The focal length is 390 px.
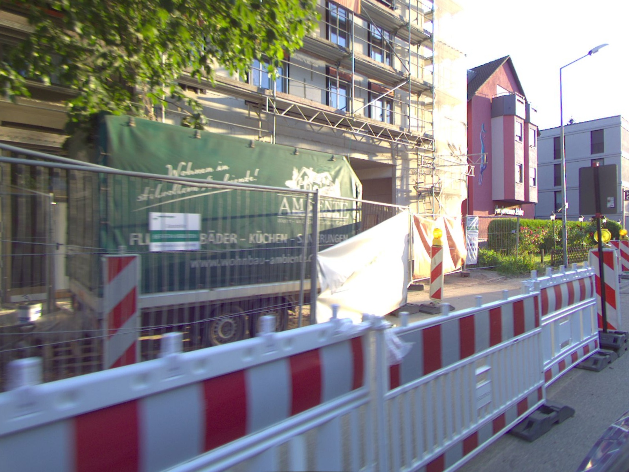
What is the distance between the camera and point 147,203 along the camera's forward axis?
406 cm

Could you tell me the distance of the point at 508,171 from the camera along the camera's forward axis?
86.5 feet

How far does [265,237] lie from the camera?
14.2ft

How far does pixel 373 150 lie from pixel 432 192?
2953 mm

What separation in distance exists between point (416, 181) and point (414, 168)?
2.40 feet

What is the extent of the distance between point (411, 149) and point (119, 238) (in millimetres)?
14660

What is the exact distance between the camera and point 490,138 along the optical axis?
26.6 meters

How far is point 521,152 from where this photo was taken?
1058 inches

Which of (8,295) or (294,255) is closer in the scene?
(294,255)

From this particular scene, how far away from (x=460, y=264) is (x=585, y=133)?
128 feet

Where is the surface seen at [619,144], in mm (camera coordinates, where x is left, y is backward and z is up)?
(-30492, -39280, 8761)

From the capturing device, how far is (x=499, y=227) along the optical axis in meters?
21.5

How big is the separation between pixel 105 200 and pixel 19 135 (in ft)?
16.2

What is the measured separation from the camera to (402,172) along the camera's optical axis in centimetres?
1622

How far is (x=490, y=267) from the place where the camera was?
47.0 ft

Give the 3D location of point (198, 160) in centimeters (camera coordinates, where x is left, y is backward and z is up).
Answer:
(133, -443, 83)

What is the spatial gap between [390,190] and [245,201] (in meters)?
13.9

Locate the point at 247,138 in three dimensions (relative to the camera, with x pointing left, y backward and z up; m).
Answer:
(0.84, -4.90, 1.18)

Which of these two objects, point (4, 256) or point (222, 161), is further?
point (4, 256)

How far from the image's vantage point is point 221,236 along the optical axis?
4647 mm

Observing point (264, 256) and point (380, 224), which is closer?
point (264, 256)

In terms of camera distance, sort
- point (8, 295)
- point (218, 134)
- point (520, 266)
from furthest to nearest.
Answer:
1. point (520, 266)
2. point (8, 295)
3. point (218, 134)

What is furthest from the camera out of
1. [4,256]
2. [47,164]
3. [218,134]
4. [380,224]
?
[4,256]
